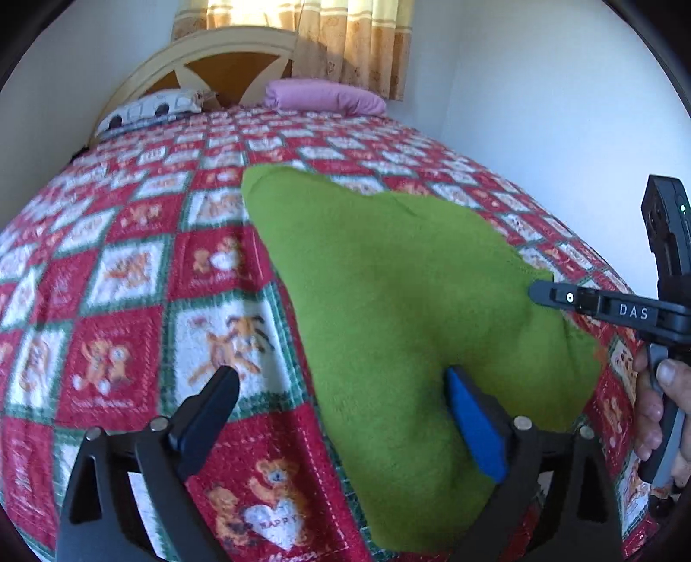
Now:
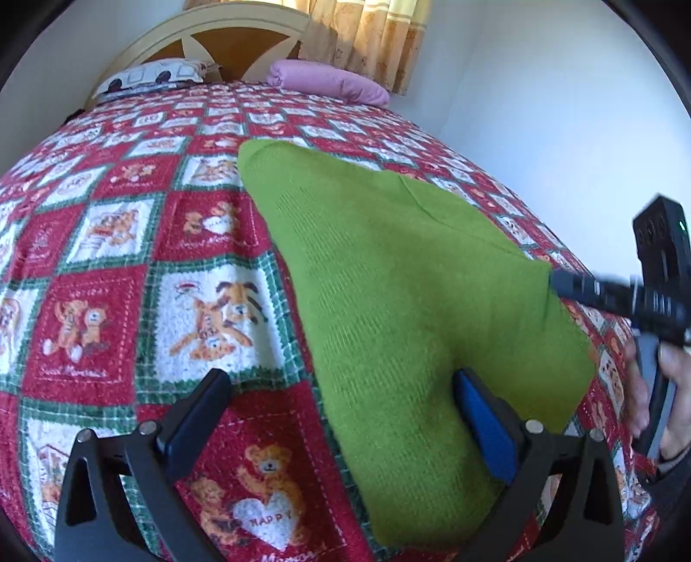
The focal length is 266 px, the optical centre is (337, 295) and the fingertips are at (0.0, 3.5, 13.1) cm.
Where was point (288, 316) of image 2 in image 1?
[291, 344]
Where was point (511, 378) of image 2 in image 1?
[509, 384]
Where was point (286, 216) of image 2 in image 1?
[288, 245]
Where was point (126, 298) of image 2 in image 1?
[146, 337]
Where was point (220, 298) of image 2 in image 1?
[231, 332]
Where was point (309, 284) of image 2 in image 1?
[309, 310]
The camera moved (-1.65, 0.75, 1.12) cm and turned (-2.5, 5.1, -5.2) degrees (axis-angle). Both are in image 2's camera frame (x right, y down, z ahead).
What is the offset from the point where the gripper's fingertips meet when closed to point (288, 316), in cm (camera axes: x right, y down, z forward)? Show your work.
Same point in image 1: (291, 344)
Lens distortion: small
Corrected for the turn = (291, 344) rotated by (2.5, -5.1, 5.2) degrees = (263, 327)
Parallax in x = 263 - 288 = -25 px
Pixels from centre = 263 - 337 = -74 px
Depth = (focal length · move right - pixels from centre · move ahead) / parallax = (266 · (-1.65) - (-74) · 1.12) / (-25) = (-438.9 - (-82.88)) / (-25) = -356.02 / (-25) = 14.2 cm
Right of the camera = (x - centre x) · depth / focal length = (288 - 337) · 14.2 / 266 = -2.6 cm
Down from the camera = (y - centre y) · depth / focal length = (316 - 295) · 14.2 / 266 = 1.1 cm
Offset = (right, down, depth) - fingertips = (-2.6, 1.1, 14.2) - (0.0, 3.5, 13.1) = (-2.6, -2.4, 1.1) cm
Would the fingertips close on that exact spot? no
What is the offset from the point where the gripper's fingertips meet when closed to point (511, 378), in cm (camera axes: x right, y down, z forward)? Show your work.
Same point in image 1: (509, 384)
Lens distortion: too large to triangulate
Depth ≈ 12.0 cm
Right of the camera ≈ 9.8 cm
Down from the camera ≈ 4.6 cm
Offset = (right, down, depth) - fingertips = (9.8, 4.6, 12.0) - (0.0, 3.5, 13.1) = (9.8, 1.1, -1.1) cm
Would the fingertips close on that exact spot? no
